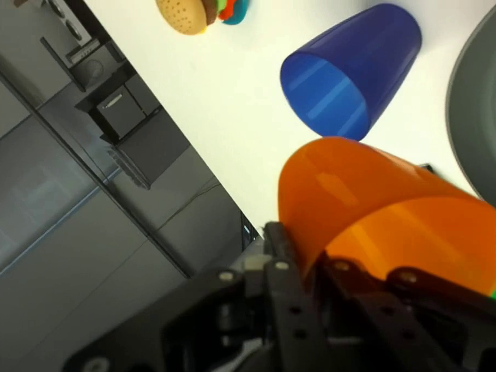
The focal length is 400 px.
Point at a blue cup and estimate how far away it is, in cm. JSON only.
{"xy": [345, 72], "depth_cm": 24.8}
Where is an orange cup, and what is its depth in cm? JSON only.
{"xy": [369, 209], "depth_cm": 12.5}
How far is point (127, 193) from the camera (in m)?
2.460
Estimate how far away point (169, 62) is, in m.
0.640
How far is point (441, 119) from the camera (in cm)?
32.3
